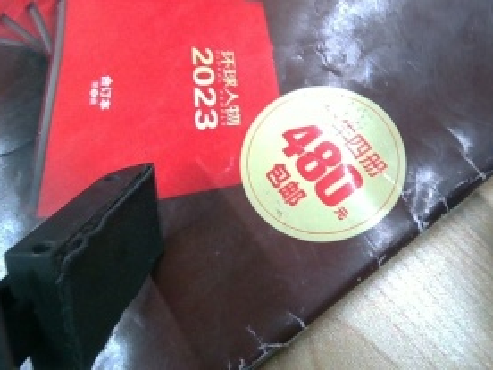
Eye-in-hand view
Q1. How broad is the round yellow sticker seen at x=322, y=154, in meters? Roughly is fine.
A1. Looks like 0.04 m.

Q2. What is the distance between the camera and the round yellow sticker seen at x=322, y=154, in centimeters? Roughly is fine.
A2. It's 10 cm away.

